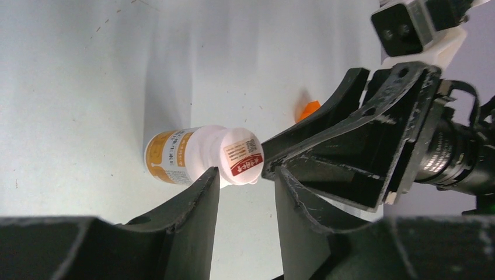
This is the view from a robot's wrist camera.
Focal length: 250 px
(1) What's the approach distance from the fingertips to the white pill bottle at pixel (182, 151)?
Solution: approximately 30 millimetres
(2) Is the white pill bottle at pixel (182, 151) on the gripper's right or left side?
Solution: left
